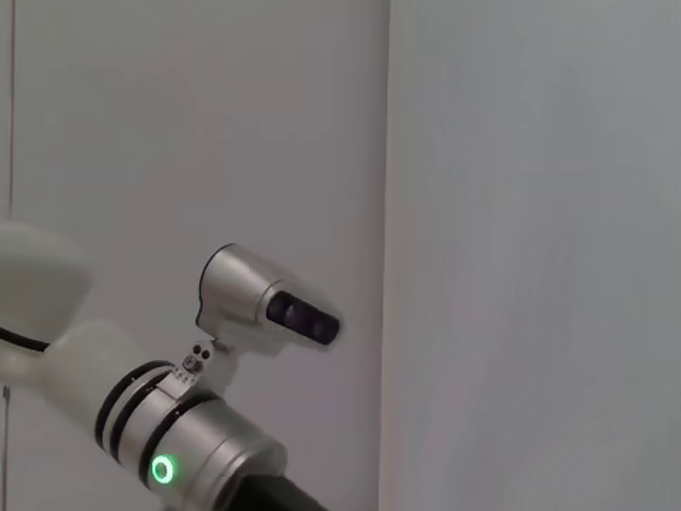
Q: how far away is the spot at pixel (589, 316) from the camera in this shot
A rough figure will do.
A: 67cm
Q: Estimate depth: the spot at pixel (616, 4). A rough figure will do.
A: 65cm
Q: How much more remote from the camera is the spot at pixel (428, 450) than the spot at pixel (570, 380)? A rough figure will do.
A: 16cm
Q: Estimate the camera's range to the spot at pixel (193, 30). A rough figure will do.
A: 81cm
